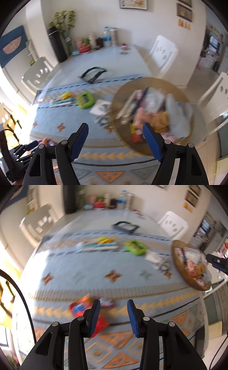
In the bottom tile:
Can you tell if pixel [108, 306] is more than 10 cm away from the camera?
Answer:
Yes
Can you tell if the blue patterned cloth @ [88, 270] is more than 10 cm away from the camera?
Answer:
Yes
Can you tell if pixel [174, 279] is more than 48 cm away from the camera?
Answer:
No
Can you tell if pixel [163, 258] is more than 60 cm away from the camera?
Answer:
No
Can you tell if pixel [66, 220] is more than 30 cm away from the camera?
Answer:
Yes
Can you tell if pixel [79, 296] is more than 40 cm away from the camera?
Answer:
No
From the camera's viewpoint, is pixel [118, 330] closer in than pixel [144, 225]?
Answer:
Yes
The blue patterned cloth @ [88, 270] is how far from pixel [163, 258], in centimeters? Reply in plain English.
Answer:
I'd say 29.0 cm.
